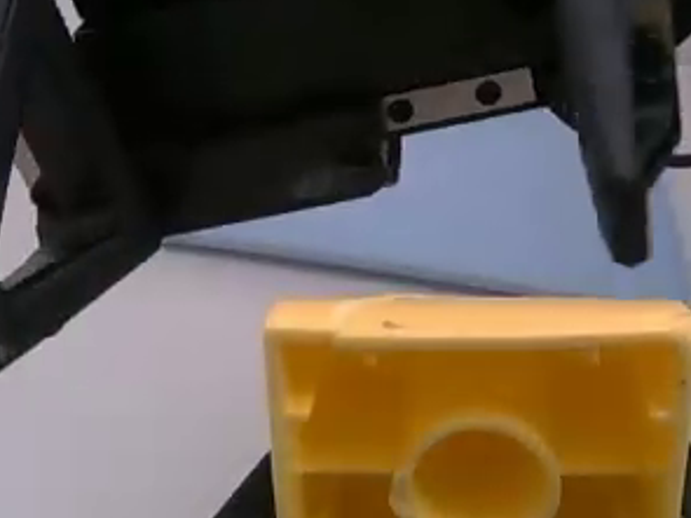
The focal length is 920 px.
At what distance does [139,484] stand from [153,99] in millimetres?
285

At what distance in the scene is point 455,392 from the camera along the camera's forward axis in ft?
0.223

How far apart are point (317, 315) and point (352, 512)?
1.8 centimetres

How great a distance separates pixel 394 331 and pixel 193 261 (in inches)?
20.52

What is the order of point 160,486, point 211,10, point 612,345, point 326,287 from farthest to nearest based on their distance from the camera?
point 326,287, point 160,486, point 211,10, point 612,345

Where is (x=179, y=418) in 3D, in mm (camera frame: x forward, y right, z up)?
(473, -80, -77)

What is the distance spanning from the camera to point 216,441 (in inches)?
18.18

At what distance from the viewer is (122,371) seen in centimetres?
49.7

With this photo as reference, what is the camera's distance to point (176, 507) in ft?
1.409

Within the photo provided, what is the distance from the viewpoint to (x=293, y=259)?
1.915ft

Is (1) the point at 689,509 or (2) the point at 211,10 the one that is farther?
(2) the point at 211,10

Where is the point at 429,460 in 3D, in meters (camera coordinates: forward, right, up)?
(0.071, 0.007, -0.015)

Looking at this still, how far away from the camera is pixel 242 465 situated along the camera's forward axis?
45.2 cm

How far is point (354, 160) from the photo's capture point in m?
0.192

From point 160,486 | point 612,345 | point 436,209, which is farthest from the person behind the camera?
point 436,209

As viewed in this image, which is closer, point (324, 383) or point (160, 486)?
point (324, 383)

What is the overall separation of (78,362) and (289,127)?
0.343 metres

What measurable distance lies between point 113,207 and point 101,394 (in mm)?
317

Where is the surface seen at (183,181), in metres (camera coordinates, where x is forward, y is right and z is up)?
(0.198, -0.033, 0.017)

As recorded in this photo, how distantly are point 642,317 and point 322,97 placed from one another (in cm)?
13.4

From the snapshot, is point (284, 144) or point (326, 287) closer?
point (284, 144)

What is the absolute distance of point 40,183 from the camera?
18.5 cm

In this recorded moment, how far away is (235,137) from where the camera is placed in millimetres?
193
